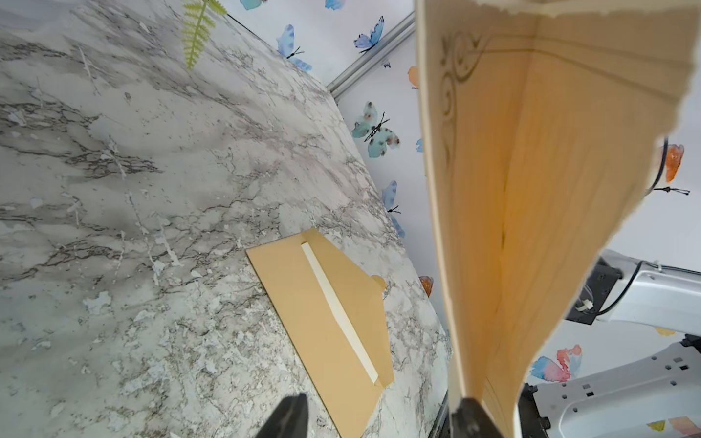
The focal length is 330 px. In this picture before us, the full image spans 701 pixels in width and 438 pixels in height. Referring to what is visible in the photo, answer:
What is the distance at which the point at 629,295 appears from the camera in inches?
11.38

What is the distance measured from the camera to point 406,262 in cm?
73.9

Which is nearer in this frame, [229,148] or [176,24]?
[229,148]

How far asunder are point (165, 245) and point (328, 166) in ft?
1.258

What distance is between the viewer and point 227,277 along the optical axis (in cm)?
31.2

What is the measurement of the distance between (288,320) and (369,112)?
0.648m

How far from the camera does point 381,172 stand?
87.0 centimetres

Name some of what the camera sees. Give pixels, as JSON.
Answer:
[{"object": "letter paper", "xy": [548, 168]}]

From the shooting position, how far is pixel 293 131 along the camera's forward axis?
57.8 centimetres

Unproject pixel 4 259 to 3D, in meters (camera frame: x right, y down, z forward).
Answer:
(-0.188, 0.021, 0.196)

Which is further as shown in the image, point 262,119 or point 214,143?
point 262,119

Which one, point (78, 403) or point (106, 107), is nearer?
point (78, 403)

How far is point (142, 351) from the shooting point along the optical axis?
0.226 m

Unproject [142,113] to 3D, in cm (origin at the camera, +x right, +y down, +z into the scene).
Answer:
(-19.3, -9.3, 32.7)

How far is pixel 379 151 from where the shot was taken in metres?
0.868

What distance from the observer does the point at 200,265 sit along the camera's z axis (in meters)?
0.295

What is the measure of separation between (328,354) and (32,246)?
264 millimetres

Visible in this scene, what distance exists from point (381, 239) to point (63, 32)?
0.526m
